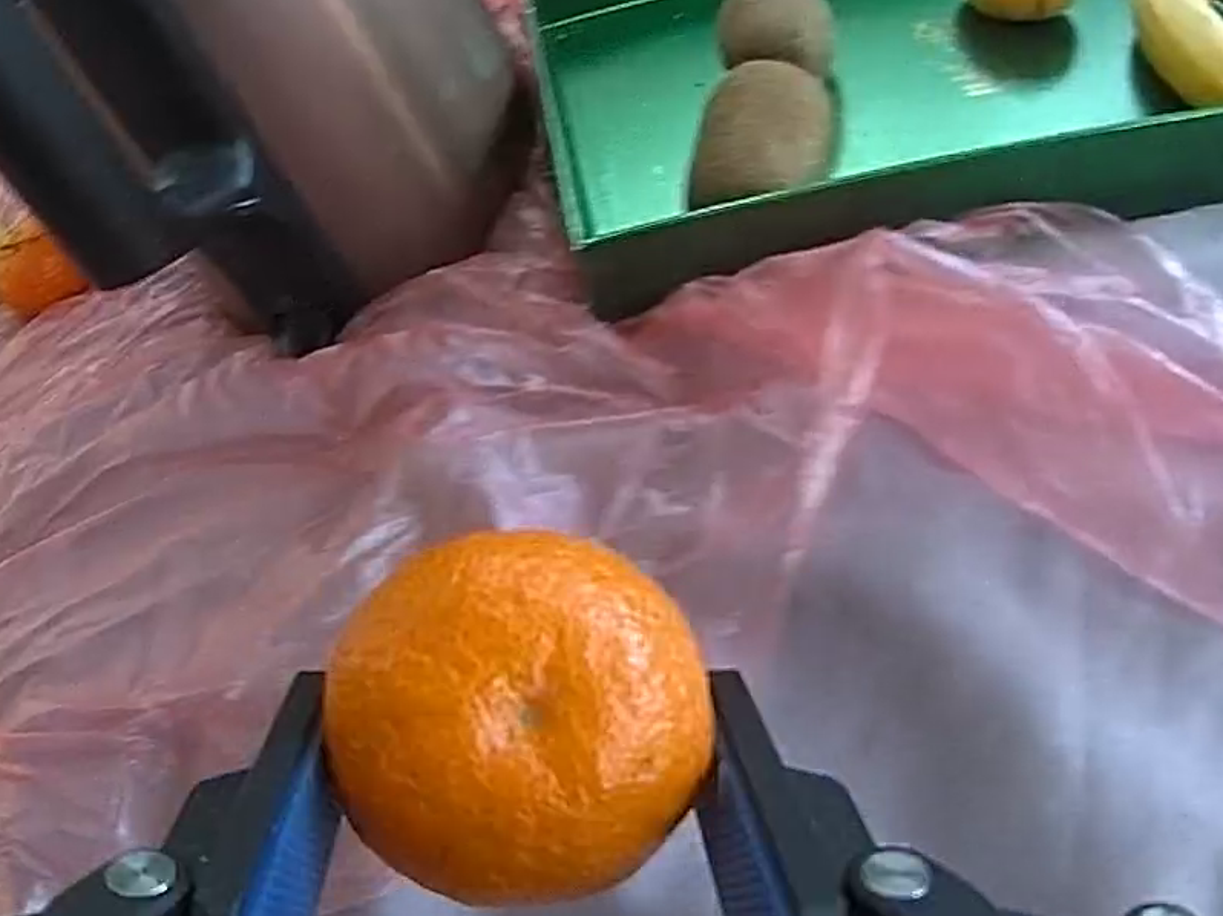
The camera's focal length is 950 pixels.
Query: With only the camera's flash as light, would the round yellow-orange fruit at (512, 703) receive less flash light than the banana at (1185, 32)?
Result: no
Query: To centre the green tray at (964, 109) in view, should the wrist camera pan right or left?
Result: right
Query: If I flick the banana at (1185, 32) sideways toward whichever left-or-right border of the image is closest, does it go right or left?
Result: right
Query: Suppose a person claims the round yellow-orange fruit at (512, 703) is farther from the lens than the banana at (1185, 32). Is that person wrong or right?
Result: wrong
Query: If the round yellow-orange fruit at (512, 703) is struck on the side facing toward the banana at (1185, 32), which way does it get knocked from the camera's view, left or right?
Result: left
